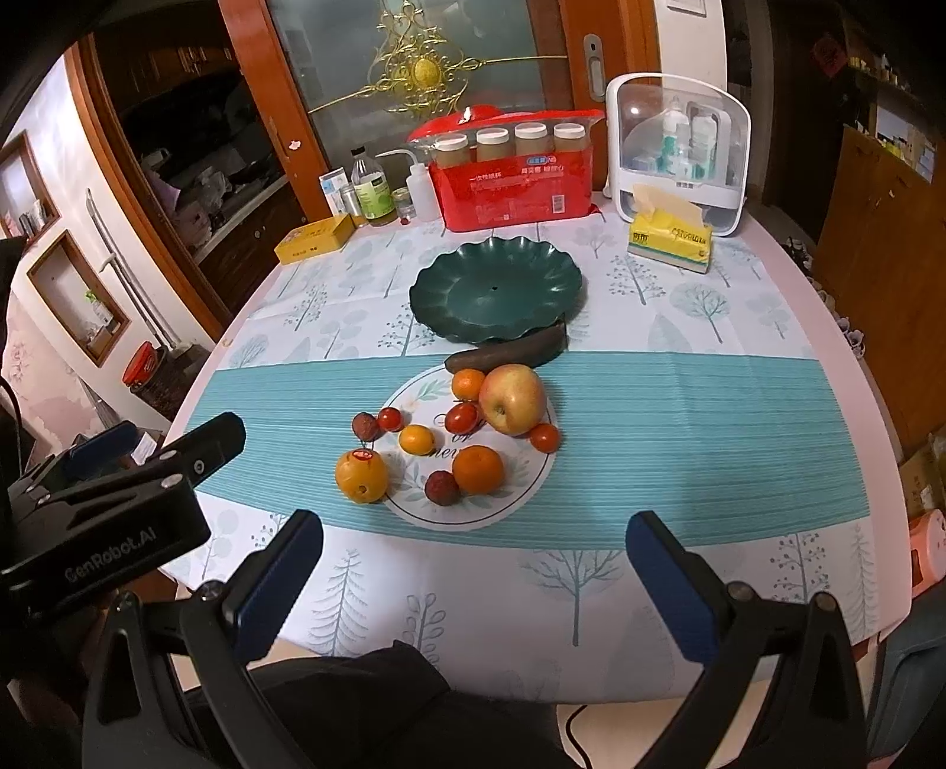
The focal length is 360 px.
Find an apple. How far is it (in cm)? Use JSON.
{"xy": [512, 398], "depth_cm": 31.5}
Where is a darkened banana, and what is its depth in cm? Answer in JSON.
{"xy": [515, 351], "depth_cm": 39.1}
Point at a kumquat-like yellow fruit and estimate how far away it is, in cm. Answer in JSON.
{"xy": [417, 439], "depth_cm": 35.3}
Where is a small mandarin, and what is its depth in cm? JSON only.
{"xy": [469, 383], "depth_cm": 37.0}
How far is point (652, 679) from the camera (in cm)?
20.3
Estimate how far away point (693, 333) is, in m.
0.395
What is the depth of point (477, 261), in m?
0.543
